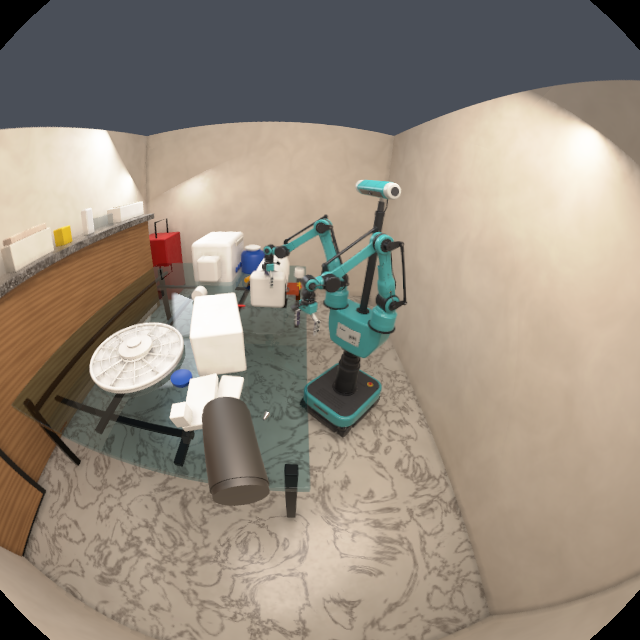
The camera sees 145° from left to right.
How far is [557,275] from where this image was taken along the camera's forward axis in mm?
782

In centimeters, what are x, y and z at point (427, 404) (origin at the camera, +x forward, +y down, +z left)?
(197.3, 73.4, -93.4)

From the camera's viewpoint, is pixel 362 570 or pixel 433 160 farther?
pixel 433 160

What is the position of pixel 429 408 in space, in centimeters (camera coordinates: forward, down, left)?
(192.9, 75.7, -93.7)

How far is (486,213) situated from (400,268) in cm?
150.5

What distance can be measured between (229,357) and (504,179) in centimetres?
186.1

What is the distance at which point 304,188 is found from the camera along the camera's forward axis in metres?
3.139

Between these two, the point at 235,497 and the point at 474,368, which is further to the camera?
the point at 474,368

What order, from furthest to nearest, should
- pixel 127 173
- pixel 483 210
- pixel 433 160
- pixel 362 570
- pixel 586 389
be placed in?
pixel 127 173
pixel 433 160
pixel 483 210
pixel 362 570
pixel 586 389

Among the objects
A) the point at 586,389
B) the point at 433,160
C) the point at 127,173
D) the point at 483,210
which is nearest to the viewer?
the point at 586,389

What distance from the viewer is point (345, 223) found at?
3.427 metres

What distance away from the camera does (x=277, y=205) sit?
127.56 inches

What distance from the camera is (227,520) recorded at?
111.5 cm

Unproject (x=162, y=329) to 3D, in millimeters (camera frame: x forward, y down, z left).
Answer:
(1464, 64, 1056)

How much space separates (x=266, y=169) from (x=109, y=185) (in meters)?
2.136

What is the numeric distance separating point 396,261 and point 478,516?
2.705 metres

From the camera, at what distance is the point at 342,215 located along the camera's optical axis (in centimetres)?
336.4

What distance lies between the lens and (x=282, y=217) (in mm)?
3335

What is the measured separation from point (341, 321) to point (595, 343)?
1.406 meters

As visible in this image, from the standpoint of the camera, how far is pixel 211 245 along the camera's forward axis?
2.052m

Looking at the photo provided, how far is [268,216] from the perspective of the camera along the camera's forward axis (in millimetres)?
3312

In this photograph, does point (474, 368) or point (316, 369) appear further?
point (316, 369)

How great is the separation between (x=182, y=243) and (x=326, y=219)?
298.1 cm
